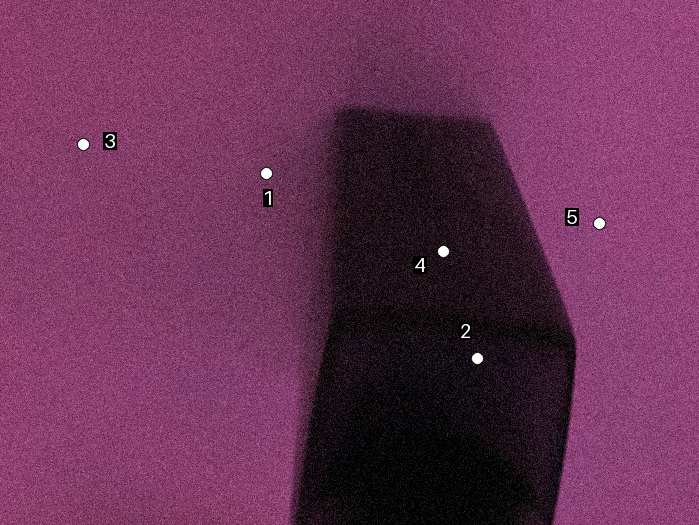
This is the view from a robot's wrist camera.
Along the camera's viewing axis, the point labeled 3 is 10.7 inches out.
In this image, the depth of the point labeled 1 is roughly 10.7 inches.
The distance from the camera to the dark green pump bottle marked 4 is 7.3 inches.
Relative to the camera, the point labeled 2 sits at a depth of 6.5 inches.
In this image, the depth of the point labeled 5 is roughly 10.8 inches.
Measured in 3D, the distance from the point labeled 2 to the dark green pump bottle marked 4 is 1.0 inches.
